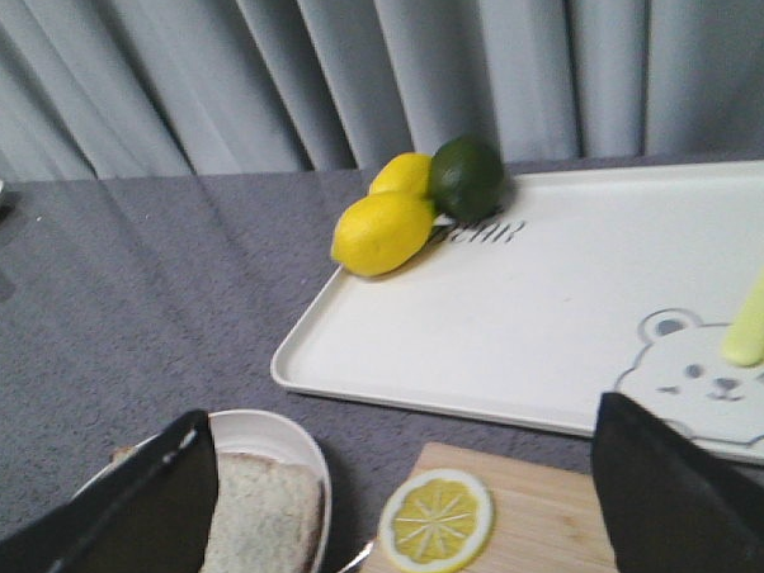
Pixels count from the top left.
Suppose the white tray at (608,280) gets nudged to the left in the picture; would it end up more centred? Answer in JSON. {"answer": "yes"}
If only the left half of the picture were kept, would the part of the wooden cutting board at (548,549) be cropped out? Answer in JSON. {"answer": "yes"}
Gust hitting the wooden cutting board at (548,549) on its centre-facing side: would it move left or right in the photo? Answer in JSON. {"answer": "right"}
